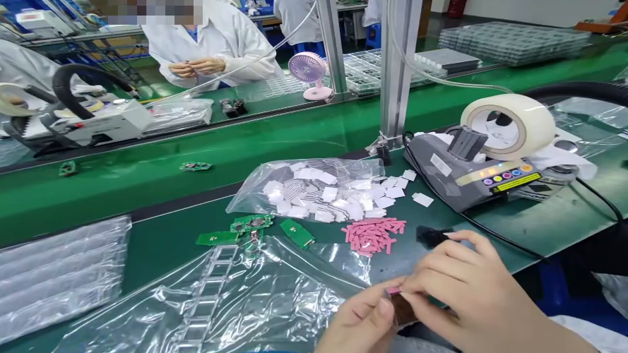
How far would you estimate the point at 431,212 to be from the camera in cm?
40.2

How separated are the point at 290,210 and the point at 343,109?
0.538 m

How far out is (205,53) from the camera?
91.4cm

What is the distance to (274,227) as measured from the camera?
452 millimetres

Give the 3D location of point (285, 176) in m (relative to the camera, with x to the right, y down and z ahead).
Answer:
(-0.057, -0.004, 0.502)

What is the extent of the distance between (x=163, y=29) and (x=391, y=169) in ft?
3.730

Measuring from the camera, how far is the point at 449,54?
2.558ft

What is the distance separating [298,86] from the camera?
0.864m

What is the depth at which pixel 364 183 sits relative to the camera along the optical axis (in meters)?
0.451

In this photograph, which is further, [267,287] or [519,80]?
[519,80]

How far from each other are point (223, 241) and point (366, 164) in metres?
0.321

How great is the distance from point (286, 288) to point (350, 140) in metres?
0.747

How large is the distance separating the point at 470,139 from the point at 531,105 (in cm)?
8.9

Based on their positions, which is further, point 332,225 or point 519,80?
point 519,80

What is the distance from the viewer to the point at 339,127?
0.855 m

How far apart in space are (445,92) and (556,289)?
3.277 feet

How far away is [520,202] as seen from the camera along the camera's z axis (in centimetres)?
38.1

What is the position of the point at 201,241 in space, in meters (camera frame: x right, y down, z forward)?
(-0.188, 0.144, 0.467)

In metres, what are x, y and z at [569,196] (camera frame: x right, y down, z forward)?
(0.494, 0.058, 0.367)

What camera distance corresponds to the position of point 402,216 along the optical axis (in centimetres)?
40.8
